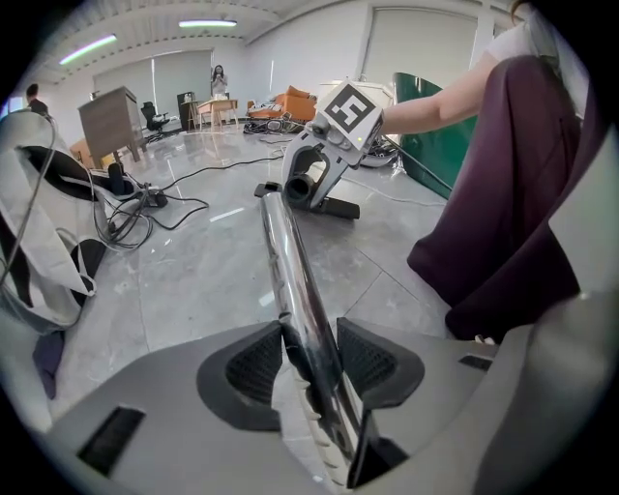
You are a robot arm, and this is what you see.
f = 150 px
farther item, the wand at column 293, row 281 vs the point at column 368, row 329: The wand at column 293, row 281
depth reading for the point at column 263, row 350: 6.8cm
the point at column 368, row 295 range from camera: 23.6cm
camera-to-point at column 271, row 114 distance: 219.8cm
the point at column 400, row 263 camera depth: 29.6cm
